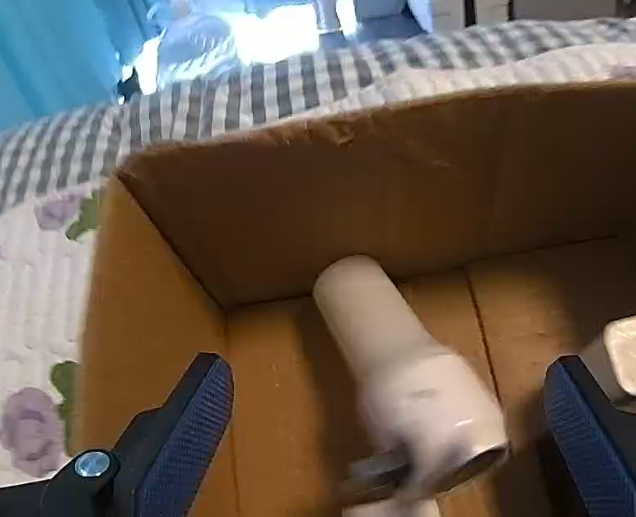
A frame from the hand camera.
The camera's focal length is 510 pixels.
I want to know how far the open cardboard box seen at [273, 193] is from the camera. Give it in inches. A rough figure will do. Tell me briefly. 7 inches, roughly.
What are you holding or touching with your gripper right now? The gripper isn't holding anything; its fingers are open.
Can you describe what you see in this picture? An open gripper is over a cardboard box with pale objects inside, set on floral and checked fabric, with a bright room behind.
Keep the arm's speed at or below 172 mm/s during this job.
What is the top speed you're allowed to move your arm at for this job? The arm's speed limit is 172 mm/s.
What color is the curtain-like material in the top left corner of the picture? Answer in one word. Blue
Estimate depth: the spot seen at [406, 365]. Give it in inches. A rough figure will do. Tell me briefly. The spot seen at [406, 365] sits about 6 inches away.
